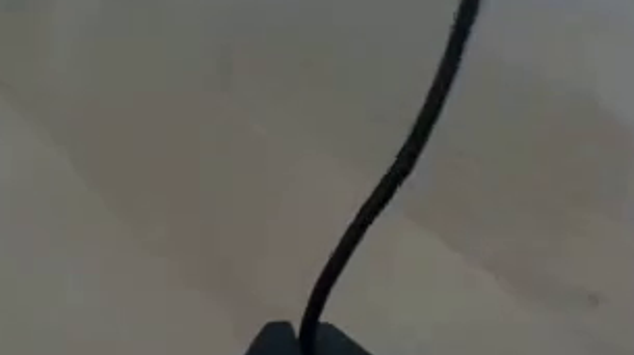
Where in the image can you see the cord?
[400, 171]

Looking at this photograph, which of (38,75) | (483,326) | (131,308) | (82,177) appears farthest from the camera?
(38,75)

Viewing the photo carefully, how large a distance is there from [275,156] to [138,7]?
0.077 meters

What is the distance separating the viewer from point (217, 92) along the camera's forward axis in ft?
0.589

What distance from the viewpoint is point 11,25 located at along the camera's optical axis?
0.218 m

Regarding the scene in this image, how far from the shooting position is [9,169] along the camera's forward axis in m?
0.185

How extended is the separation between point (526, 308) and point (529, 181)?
0.091 ft

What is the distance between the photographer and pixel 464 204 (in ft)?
0.478

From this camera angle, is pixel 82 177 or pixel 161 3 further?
pixel 161 3

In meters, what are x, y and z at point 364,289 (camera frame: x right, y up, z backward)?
(0.010, -0.023, -0.141)

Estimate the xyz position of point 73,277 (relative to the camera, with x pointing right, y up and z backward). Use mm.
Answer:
(-60, -25, -160)

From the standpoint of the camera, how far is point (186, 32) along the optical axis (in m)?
0.194

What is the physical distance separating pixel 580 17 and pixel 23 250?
0.146 m

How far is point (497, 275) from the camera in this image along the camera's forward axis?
0.136 metres

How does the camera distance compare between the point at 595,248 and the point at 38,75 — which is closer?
the point at 595,248

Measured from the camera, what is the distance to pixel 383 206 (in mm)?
150

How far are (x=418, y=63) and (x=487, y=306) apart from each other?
63 millimetres

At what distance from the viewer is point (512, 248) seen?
0.454 feet
